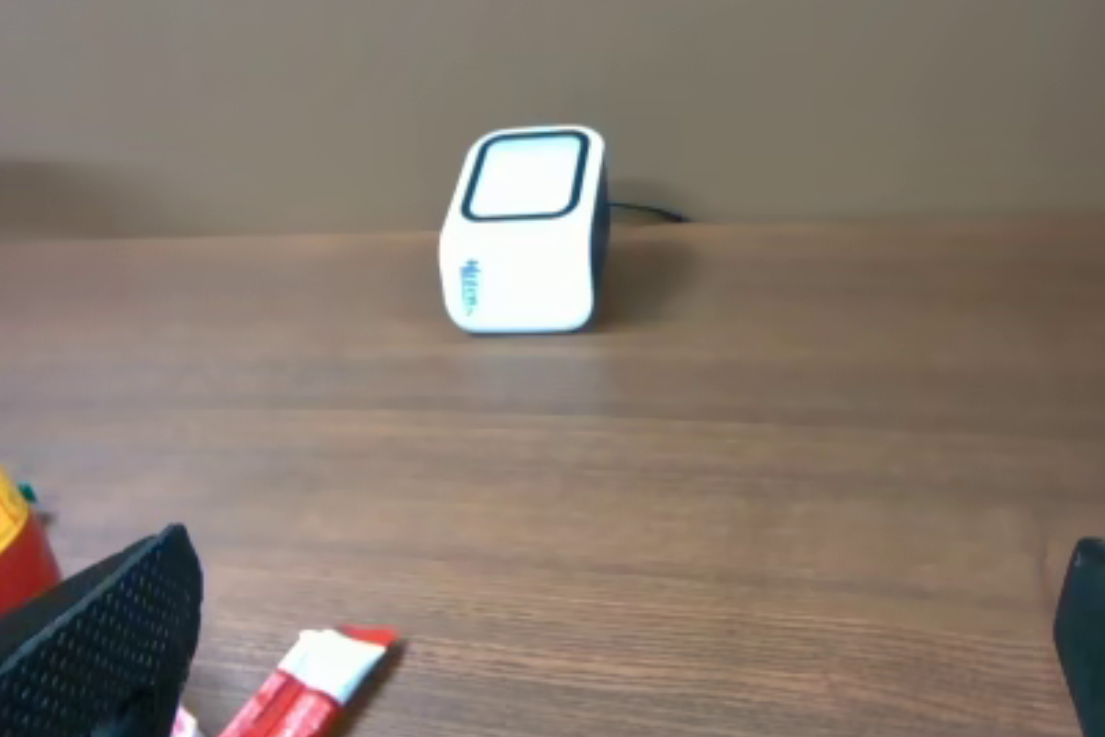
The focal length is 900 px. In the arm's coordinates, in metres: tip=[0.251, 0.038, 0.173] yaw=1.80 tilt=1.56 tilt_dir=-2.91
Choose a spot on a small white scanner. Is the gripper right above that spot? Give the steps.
Small white scanner: pixel (523, 229)
Spot straight below the gripper: below the image
Offset right in the image: about -0.076 m
Offset up in the image: about 0.392 m
Image right, in the arm's axes = (cos(yaw), sin(yaw)) = (cos(1.80), sin(1.80)) = (-0.227, 0.974)
Image up, in the arm's axes = (-sin(yaw), cos(yaw)) = (-0.974, -0.227)
Move = offset right * image right + offset up * image up = -0.076 * (-0.227, 0.974) + 0.392 * (-0.974, -0.227) = (-0.365, -0.163) m
New position = tip + move = (0.251, 0.038) + (-0.365, -0.163) = (-0.114, -0.125) m
Distance to move = sqrt((-0.365)^2 + (-0.163)^2) = 0.400 m
Lined up (within 0.02 m)? 0.400 >= 0.02, so no
